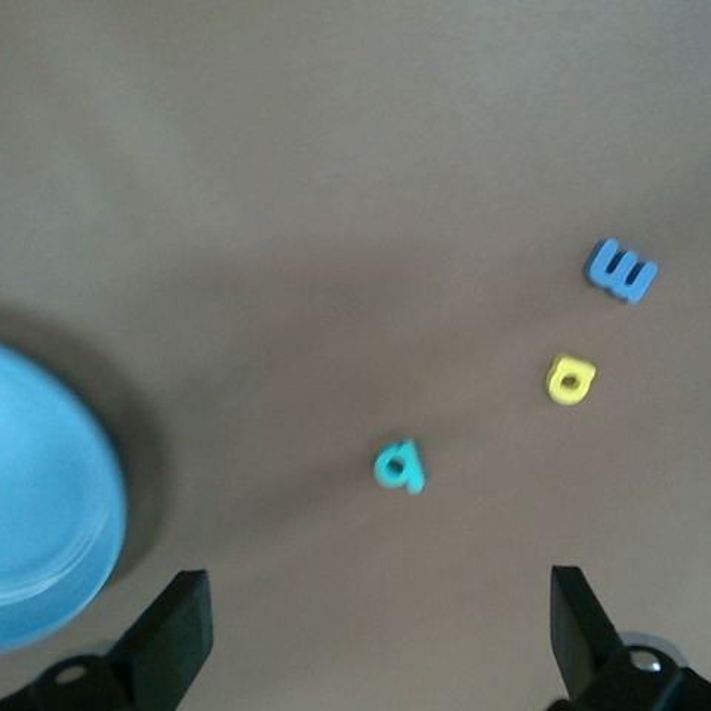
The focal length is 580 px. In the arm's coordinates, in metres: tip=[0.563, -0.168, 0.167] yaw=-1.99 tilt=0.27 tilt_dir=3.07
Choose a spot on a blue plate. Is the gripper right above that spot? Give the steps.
Blue plate: at (31, 473)
Where the gripper would land: (372, 371)
Offset right in the picture: about -0.194 m
Offset up in the picture: about -0.048 m
Picture right, in the arm's axes = (cos(yaw), sin(yaw)) = (cos(-1.99), sin(-1.99)) = (-0.407, -0.913)
Picture up, in the arm's axes = (-sin(yaw), cos(yaw)) = (0.913, -0.407)
Move = offset right * picture right + offset up * picture up = -0.194 * (-0.407, -0.913) + (-0.048) * (0.913, -0.407) = (0.035, 0.197) m
New position = tip + move = (0.563, -0.168) + (0.035, 0.197) = (0.598, 0.029) m
Length of the move = sqrt(0.035^2 + 0.197^2) = 0.200 m
Lined up (within 0.02 m)? 0.200 >= 0.02, so no
